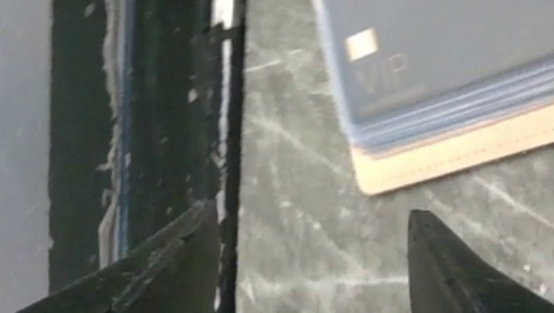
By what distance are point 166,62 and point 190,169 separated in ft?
0.162

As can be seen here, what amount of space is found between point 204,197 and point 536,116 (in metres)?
0.150

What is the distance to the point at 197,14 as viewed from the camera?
0.294 meters

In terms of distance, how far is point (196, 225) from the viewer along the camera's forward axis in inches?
5.23

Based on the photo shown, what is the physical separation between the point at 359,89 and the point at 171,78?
105 mm

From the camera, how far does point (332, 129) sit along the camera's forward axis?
0.257 metres

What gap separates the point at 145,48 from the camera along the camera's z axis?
1.034ft

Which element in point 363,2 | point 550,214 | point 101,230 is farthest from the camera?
point 101,230

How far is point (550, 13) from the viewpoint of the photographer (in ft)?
0.643

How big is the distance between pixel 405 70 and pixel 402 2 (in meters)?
0.023

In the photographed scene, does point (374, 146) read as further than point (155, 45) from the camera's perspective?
No

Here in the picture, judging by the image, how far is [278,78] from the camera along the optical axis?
271 mm

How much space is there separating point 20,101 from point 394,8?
0.229 m

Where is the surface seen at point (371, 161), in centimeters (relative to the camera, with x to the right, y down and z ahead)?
(3.4, 0.2, 23.7)

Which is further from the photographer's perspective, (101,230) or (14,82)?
(14,82)

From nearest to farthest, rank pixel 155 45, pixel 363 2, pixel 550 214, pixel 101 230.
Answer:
pixel 550 214 < pixel 363 2 < pixel 155 45 < pixel 101 230

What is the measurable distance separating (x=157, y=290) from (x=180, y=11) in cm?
21.7

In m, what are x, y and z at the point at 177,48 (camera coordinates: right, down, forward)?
(-0.043, -0.048, 0.303)

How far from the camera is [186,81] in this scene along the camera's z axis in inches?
11.84

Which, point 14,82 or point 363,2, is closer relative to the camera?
point 363,2

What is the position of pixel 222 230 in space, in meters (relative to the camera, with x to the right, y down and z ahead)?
(-0.023, 0.031, 0.294)

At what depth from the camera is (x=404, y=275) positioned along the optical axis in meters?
0.241

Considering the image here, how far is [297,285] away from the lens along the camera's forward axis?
271 millimetres
